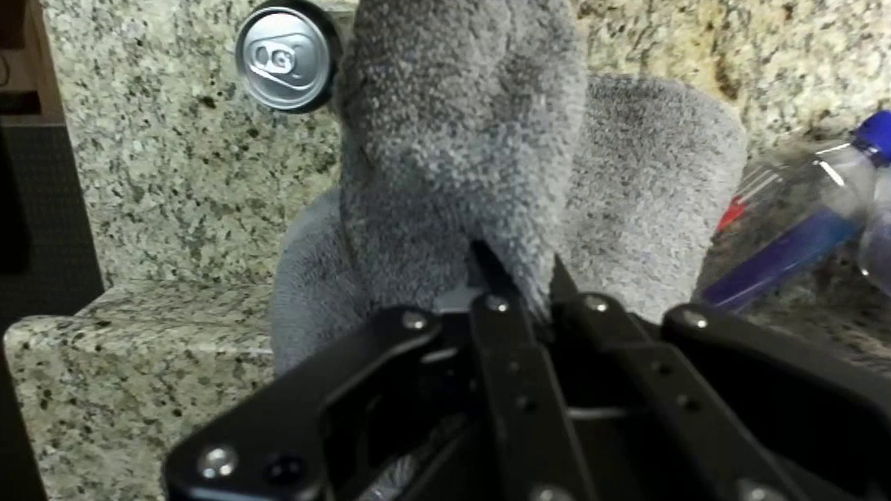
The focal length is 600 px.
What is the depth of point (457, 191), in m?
0.151
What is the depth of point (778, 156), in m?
0.422
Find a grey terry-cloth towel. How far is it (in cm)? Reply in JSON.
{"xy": [522, 155], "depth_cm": 14.9}
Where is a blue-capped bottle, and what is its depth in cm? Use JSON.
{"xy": [813, 218], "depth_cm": 40.9}
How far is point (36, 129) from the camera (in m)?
1.484
